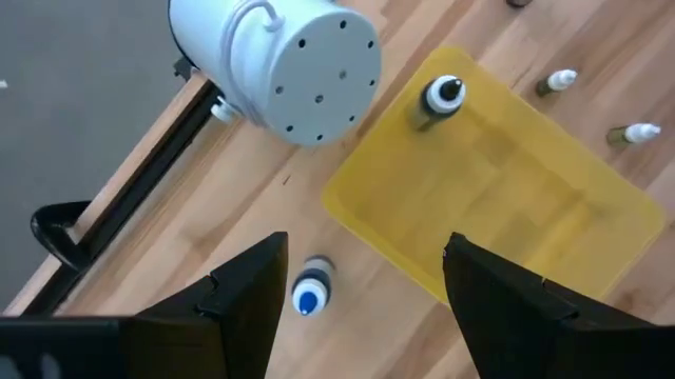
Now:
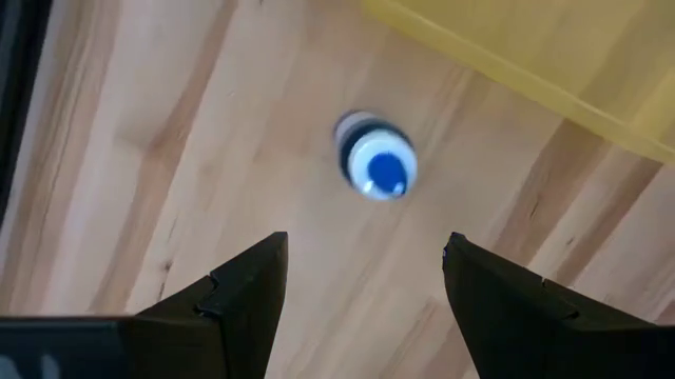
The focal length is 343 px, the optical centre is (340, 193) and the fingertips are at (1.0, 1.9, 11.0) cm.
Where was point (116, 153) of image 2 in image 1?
[176, 241]
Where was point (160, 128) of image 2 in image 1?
[206, 233]
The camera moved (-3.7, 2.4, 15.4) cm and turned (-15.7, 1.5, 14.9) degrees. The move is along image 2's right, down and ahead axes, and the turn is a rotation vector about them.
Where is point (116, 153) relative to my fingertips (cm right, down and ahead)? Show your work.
In image 1: (176, 241)
Lens distortion: small
With the camera's turn undone = (176, 241) rotated by (15.7, -1.5, -14.9) degrees = (174, 189)
Shift in x = 174 − 116 = 58 px
Pixels from centre = 174 − 340 = -166 px
Depth = (focal length × move right − pixels from centre × move ahead) ÷ shift = (343 × (-3.7) − (-166) × 15.4) ÷ 58 = (-1269.1 − (-2556.4)) ÷ 58 = 1287.3 ÷ 58 = 22.2 cm
Right of the camera ≈ -14.7 cm
Down from the camera ≈ -2.6 cm
Offset = (right, down, depth) − fingertips = (-14.7, -2.6, 22.2) − (1.0, 1.9, 11.0) = (-15.7, -4.5, 11.2) cm
Between the fingers? no
